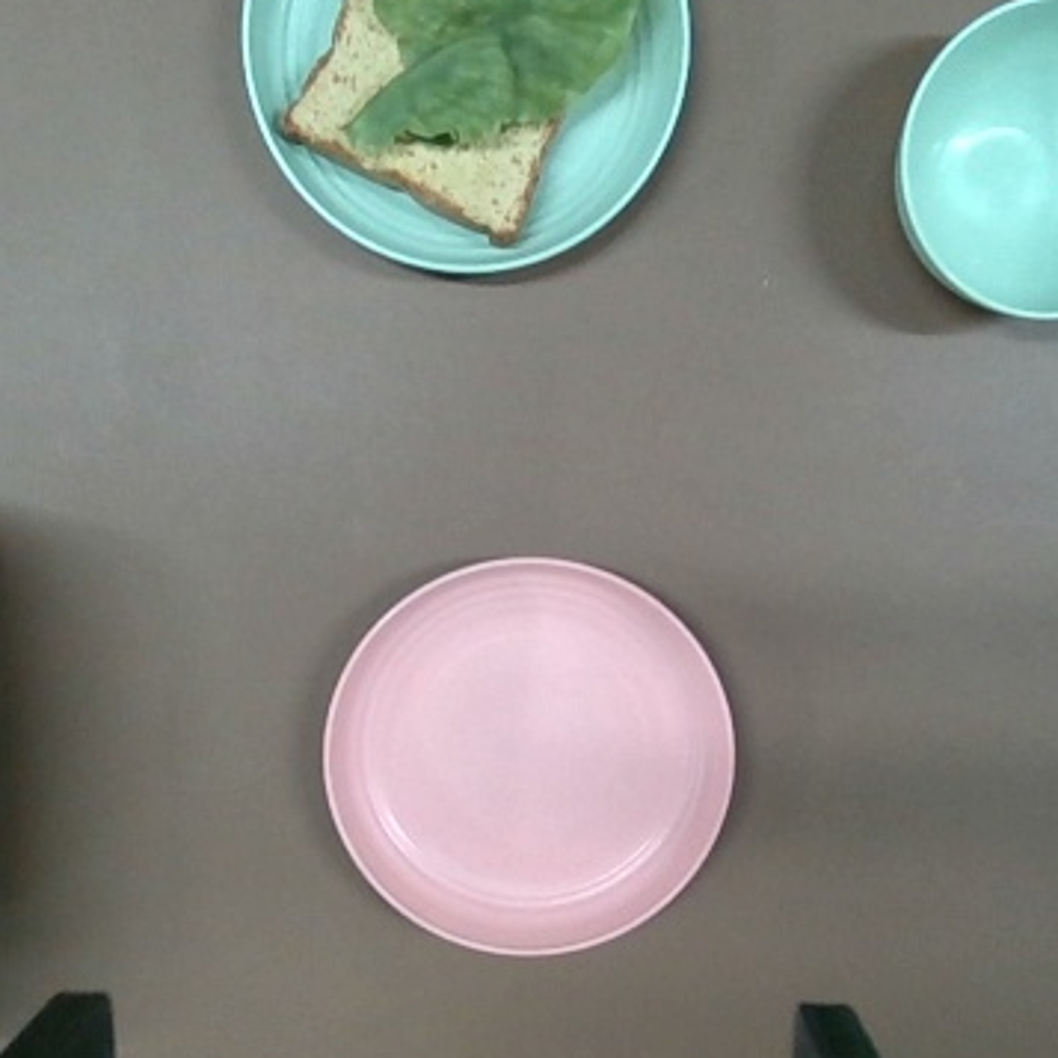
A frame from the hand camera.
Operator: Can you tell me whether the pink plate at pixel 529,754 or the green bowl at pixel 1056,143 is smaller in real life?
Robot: The green bowl
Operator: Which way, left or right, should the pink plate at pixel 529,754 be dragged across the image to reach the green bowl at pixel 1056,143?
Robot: Right
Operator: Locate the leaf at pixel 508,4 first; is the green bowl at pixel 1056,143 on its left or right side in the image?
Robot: Right
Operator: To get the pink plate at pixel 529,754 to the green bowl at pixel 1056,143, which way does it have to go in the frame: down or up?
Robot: Up
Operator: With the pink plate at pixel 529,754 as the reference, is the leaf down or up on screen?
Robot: Up
